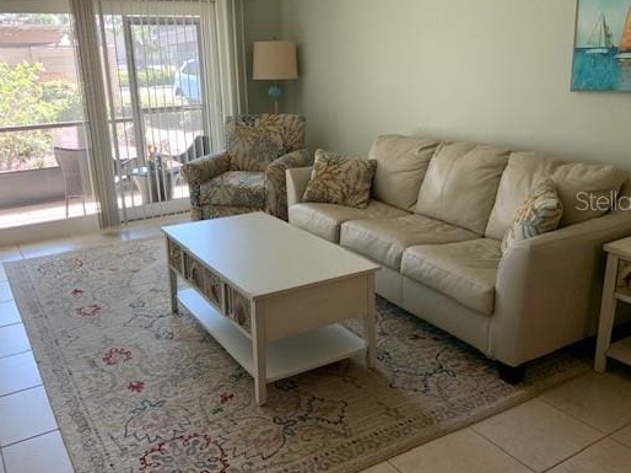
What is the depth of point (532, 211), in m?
2.45
